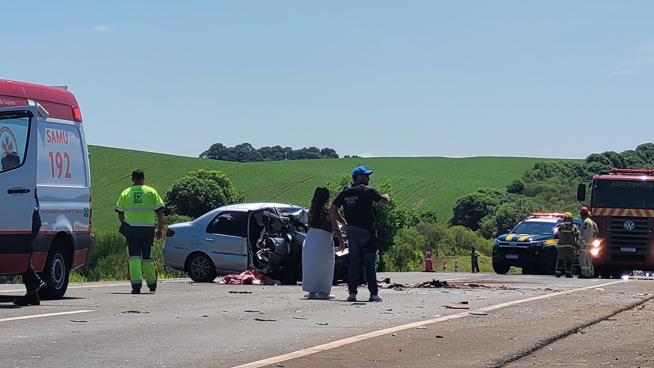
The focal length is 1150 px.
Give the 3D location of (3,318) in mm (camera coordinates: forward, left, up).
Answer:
(12204, 3505, -1454)

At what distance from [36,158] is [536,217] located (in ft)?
67.3

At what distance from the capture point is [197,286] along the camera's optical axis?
2030 cm

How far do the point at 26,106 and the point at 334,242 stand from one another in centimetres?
668

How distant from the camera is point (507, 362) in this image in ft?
30.4

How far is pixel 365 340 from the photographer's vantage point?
10.6 m

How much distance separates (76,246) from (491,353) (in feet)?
27.8

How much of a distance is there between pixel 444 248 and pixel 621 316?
65.2 metres

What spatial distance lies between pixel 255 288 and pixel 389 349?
32.4ft

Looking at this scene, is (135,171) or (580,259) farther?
(580,259)

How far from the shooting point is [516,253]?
31.3 meters

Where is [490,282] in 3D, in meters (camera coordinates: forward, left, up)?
(23.23, -3.27, -1.98)

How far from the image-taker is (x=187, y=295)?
56.4ft

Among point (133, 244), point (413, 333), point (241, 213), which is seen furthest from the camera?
point (241, 213)

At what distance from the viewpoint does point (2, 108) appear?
1507cm

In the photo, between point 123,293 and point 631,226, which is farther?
point 631,226

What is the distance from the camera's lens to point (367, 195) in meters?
16.8

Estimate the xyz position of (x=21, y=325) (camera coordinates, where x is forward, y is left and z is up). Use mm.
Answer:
(11537, 3123, -1444)

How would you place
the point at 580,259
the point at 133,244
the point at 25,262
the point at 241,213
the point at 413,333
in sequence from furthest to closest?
1. the point at 580,259
2. the point at 241,213
3. the point at 133,244
4. the point at 25,262
5. the point at 413,333

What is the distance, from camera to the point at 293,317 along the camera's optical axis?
43.7 feet

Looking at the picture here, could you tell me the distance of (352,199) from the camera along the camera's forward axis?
1675cm

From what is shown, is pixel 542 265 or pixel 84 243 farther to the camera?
pixel 542 265

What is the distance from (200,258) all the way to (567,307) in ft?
29.8
